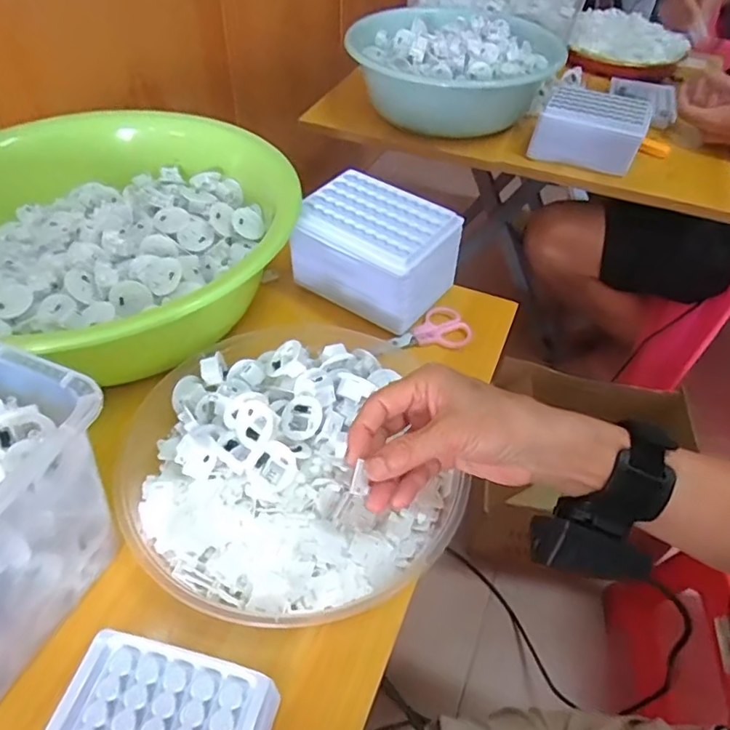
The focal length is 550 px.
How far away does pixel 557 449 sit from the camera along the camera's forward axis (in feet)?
1.015

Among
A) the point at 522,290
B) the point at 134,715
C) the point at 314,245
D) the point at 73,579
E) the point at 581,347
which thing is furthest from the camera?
the point at 581,347

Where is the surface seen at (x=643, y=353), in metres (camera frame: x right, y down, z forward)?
(0.480, -0.019, 0.944)

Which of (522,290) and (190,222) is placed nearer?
(190,222)

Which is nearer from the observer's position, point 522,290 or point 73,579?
point 73,579

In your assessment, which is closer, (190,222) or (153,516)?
(153,516)

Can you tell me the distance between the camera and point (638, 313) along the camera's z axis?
902mm

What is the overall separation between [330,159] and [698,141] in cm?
84.0

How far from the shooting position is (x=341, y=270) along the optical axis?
1.605 feet

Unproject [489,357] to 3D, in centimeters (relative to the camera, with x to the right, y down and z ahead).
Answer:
(13.6, -0.8, 59.7)

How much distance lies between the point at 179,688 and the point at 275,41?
3.920ft

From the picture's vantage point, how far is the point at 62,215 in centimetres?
51.6

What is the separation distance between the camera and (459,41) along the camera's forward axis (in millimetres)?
735

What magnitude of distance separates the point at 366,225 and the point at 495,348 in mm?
208

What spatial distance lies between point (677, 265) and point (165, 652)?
833mm

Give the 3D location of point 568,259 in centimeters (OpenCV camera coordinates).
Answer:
(29.7, -15.4, 80.1)

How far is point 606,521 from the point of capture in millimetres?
325

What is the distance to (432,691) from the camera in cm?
74.5

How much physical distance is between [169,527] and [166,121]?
40.0cm

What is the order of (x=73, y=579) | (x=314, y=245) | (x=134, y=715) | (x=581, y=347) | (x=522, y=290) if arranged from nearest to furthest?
(x=134, y=715)
(x=73, y=579)
(x=314, y=245)
(x=522, y=290)
(x=581, y=347)

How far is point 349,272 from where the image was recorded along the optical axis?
485mm

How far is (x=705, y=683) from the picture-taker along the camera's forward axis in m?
0.698

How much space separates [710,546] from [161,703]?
31.7 centimetres
